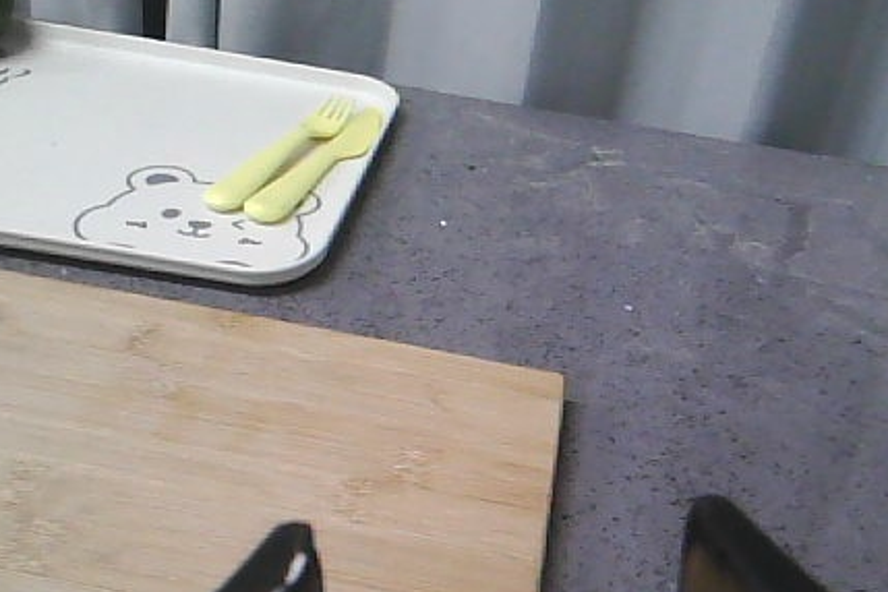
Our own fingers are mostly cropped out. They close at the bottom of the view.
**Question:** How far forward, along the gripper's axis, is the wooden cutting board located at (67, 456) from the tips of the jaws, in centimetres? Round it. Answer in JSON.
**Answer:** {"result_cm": 22}

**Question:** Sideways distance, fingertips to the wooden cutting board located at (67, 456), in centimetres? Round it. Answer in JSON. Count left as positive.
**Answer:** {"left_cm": 15}

